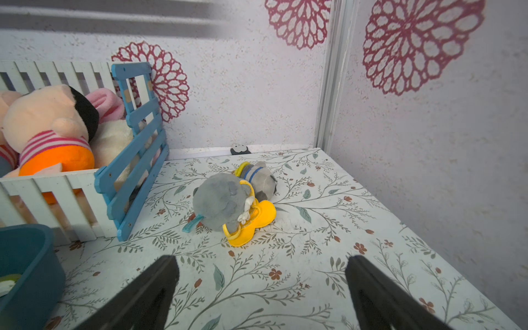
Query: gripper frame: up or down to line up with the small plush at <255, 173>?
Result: Down.
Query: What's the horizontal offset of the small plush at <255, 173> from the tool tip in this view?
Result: 1.2 centimetres to the left.
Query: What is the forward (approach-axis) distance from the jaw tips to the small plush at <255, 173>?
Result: 21.7 centimetres.
